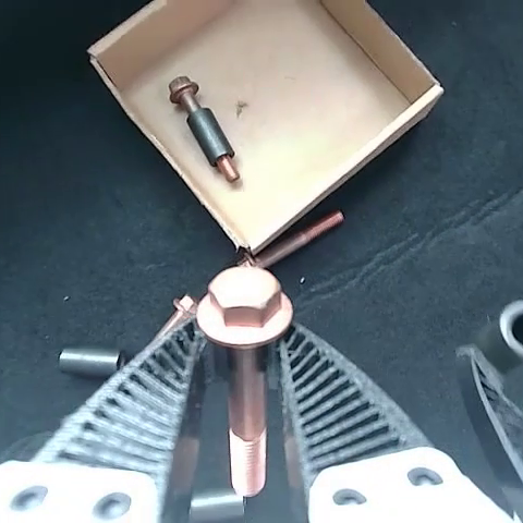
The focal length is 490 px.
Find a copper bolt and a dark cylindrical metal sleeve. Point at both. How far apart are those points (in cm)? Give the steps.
Copper bolt: pixel (245, 311), depth ≈ 11.5 cm
Dark cylindrical metal sleeve: pixel (202, 120), depth ≈ 31.1 cm
Gap across the image ≈ 10.6 cm
Depth gap = 31.1 - 11.5 = 19.6 cm
Total distance = sqrt(gap across the image^2 + depth gap^2) = sqrt(10.6^2 + 19.6^2) = 22.3 cm
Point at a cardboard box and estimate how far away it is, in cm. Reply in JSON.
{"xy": [311, 86], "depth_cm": 32.5}
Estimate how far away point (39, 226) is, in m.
0.300
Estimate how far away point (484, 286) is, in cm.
32.2
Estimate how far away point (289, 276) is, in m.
0.314
